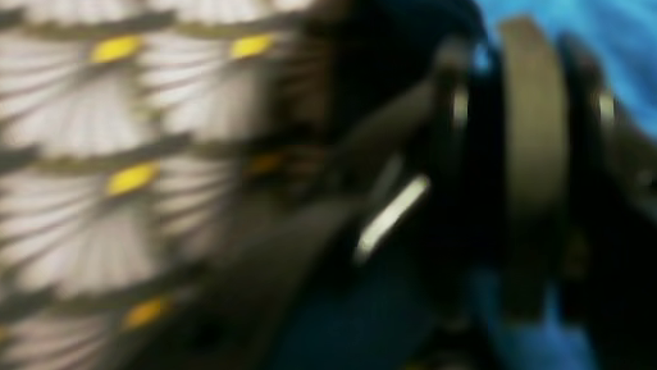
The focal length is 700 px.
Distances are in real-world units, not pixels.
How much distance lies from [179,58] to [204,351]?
10.8 cm

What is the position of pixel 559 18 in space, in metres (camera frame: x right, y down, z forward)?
(0.069, -0.050, 0.197)

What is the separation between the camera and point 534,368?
0.183 m

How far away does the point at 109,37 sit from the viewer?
0.527 feet

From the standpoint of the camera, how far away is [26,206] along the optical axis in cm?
15.2

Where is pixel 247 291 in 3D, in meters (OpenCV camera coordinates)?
(-0.007, 0.010, 0.075)

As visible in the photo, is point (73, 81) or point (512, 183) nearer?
point (512, 183)

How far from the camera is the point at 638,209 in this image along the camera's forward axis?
7.6 cm

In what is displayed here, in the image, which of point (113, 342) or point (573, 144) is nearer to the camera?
point (573, 144)

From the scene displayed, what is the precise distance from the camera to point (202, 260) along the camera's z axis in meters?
0.161

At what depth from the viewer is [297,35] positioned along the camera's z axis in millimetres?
176

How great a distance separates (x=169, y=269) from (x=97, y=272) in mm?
13

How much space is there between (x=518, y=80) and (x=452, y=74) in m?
0.010

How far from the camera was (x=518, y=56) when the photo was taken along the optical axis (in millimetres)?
101

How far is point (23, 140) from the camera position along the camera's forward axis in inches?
6.02

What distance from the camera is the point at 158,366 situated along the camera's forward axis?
6.8 centimetres

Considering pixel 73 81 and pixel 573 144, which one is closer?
pixel 573 144

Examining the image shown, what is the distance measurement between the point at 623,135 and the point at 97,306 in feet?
0.361

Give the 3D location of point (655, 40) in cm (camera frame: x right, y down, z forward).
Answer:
(10.6, -4.7, 20.7)

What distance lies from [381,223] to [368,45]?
0.107 m

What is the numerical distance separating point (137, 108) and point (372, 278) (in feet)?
0.304
